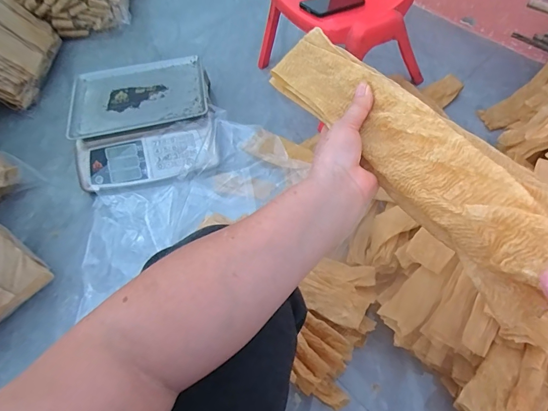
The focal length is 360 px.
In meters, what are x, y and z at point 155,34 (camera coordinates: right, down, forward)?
(-0.398, -0.586, 1.273)

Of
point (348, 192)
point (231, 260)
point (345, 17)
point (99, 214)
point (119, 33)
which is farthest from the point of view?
point (119, 33)

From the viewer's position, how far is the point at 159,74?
3.367 feet

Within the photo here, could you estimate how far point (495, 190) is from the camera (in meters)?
0.265

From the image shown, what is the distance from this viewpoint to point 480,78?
104.6cm

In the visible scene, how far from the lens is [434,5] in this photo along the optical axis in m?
1.219

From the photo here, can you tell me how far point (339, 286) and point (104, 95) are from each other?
2.594 ft

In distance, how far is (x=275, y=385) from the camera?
0.364 metres

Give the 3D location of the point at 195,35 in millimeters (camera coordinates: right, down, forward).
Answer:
(-261, -577, 1247)

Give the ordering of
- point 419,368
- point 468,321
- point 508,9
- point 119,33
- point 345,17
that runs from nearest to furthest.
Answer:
point 468,321, point 419,368, point 345,17, point 508,9, point 119,33

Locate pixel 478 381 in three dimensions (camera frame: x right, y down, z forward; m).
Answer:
(0.326, 0.279, 0.555)

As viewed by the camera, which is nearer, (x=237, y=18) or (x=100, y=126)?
(x=100, y=126)

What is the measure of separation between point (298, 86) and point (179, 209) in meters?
0.545

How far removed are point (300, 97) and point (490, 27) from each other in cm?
110.6

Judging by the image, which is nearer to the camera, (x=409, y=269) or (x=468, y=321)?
(x=468, y=321)

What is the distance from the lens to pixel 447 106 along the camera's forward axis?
3.253ft

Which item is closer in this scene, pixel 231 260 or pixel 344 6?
pixel 231 260

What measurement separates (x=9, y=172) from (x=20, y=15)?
564 millimetres

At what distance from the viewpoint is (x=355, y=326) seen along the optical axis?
0.665 m

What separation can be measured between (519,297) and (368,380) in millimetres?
471

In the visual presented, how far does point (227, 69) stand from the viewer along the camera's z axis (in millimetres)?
1152

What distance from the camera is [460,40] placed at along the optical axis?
45.75 inches

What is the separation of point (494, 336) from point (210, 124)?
75.9cm
